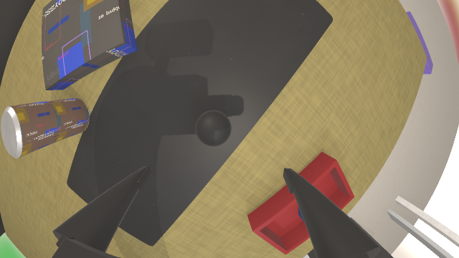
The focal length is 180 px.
To aim at the can @ (41, 124), where should the TCP go, across and up or down? [millimeters]
Left by 185 mm, up by 31 mm.
Should the end effector go left or right so it's aligned with the box @ (83, 38)?
Left.
What move in the plane normal to the approach direction makes the tool tip face the tray @ (290, 221) head-on? [millimeters]
Right by 118 mm, down by 187 mm.
In the wrist view, how should the gripper be shifted to sit in line with the ball @ (213, 128)? [millimeters]
Left by 9 mm, up by 0 mm.
